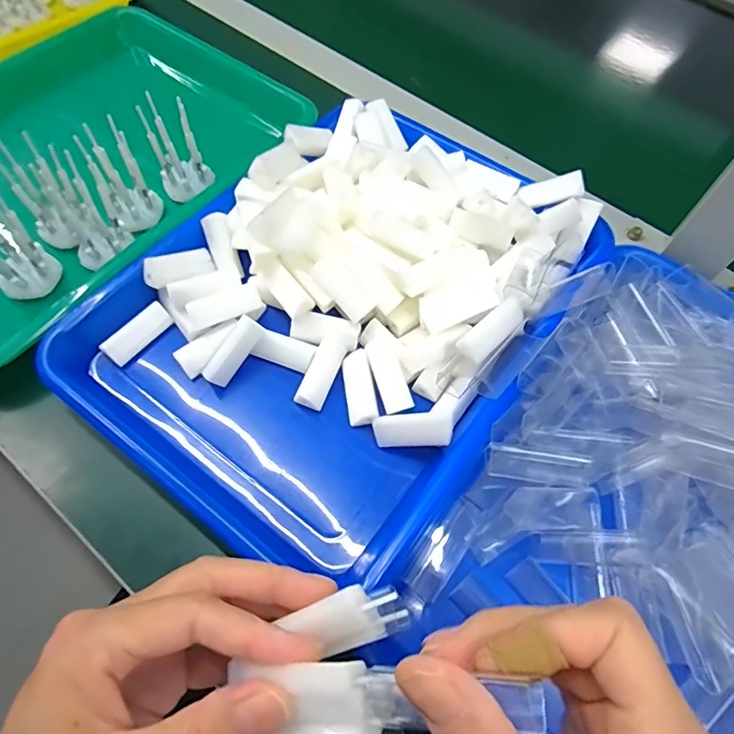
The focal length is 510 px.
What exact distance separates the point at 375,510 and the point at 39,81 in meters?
0.47

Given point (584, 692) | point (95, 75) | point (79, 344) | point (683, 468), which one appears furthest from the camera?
point (95, 75)

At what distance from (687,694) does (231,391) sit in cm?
29.7

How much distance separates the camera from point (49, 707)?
17.1 cm

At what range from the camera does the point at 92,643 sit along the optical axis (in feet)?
0.58

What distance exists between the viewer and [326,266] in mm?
324

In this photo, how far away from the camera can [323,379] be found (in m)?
0.32

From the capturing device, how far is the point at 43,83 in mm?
454

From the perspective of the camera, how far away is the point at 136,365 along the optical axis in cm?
33.2

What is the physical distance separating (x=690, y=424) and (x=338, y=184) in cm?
26.7

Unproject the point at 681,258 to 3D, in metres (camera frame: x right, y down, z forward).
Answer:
(0.225, -0.077, 0.365)

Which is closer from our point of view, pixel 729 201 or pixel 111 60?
pixel 729 201

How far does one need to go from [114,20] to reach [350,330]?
1.291 ft

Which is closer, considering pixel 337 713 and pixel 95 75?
pixel 337 713

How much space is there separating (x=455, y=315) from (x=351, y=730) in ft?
0.72

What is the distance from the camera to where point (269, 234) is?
321 mm

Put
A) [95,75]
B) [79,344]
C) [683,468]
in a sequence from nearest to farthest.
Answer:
[683,468], [79,344], [95,75]

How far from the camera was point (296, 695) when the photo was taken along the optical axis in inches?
7.22

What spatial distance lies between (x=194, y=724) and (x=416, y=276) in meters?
0.25

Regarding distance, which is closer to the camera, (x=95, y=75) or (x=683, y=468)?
(x=683, y=468)

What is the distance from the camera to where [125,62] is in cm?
49.4

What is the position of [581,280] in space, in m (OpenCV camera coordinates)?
(0.143, -0.057, 0.339)

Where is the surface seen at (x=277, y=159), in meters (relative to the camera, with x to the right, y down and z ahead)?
(-0.063, -0.146, 0.359)
